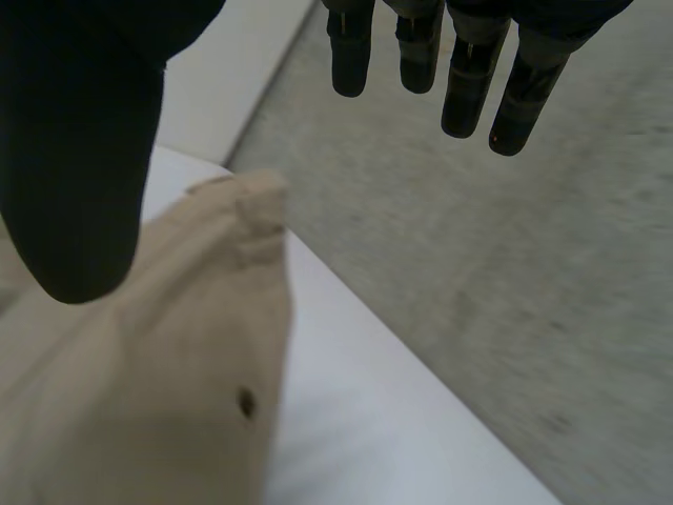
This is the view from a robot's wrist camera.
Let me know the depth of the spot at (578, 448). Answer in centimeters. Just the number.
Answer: 50.4
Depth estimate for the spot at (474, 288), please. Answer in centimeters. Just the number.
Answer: 59.7
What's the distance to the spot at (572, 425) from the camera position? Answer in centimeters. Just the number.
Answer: 51.0
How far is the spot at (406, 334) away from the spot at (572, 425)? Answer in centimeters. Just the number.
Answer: 24.5
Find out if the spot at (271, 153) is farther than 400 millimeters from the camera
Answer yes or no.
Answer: yes
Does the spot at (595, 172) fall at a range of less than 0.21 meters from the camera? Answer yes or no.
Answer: no
